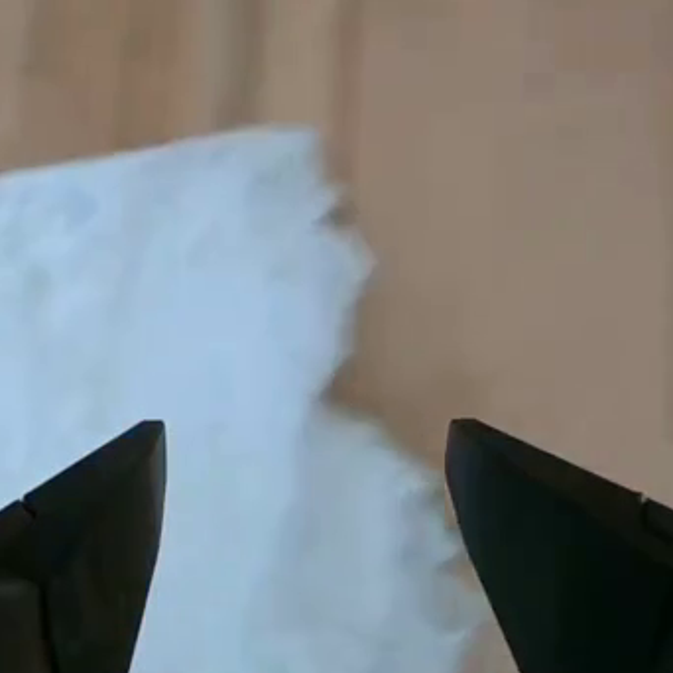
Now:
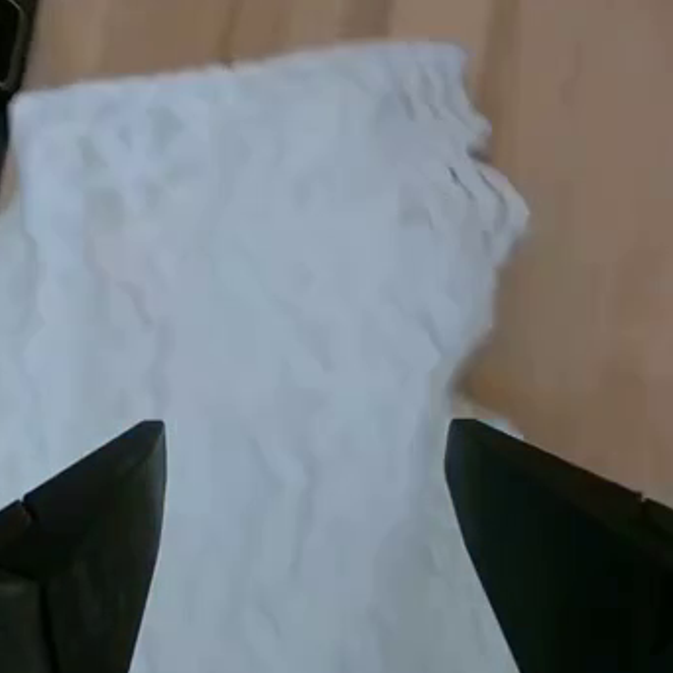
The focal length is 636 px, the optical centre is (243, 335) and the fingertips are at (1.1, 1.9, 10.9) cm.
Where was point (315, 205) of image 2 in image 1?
[208, 263]
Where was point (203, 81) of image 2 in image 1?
[109, 166]
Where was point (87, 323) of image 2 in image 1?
[30, 371]
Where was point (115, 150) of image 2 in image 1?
[38, 227]
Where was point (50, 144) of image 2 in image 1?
out of view
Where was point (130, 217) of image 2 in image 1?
[56, 280]
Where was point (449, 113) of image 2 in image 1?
[313, 183]
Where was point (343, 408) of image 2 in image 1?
[242, 423]
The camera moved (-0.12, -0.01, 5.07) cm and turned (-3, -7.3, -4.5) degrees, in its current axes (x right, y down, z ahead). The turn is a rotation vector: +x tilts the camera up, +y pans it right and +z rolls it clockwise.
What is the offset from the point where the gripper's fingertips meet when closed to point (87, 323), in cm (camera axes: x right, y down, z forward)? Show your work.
In image 1: (30, 371)
Lens distortion: small
Corrected for the turn = (30, 371) rotated by (3, 7.3, 4.5) degrees = (116, 324)
Disparity in x = 116 - 87 = 29 px
Pixels from centre = 116 - 243 = -127 px
Depth = (focal length · move right - pixels from centre · move ahead) / disparity = (636 · (-0.12) - (-127) · 5.07) / 29 = (-76.32 - (-643.89)) / 29 = 567.57 / 29 = 19.6 cm
Right of the camera = (x - centre x) · depth / focal length = (87 - 243) · 19.6 / 636 = -4.8 cm
Down from the camera = (y - centre y) · depth / focal length = (323 - 335) · 19.6 / 636 = -0.4 cm
From the fingertips = (right, down, depth) - fingertips = (-4.8, -0.4, 19.6) - (1.1, 1.9, 10.9) = (-5.9, -2.3, 8.7) cm
Between the fingers? no
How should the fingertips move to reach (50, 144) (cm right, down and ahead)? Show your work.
In image 1: out of view, so can't triangulate
Estimated depth ≈ 23.8 cm
Right of the camera = (x - centre x) · depth / focal length = (50 - 243) · 23.8 / 636 = -7.2 cm
Down from the camera = (y - centre y) · depth / focal length = (144 - 335) · 23.8 / 636 = -7.1 cm
From the fingertips = (right, down, depth) - fingertips = (-7.2, -7.1, 23.8) - (1.1, 1.9, 10.9) = (-8.3, -9.0, 12.9) cm
Between the fingers? no
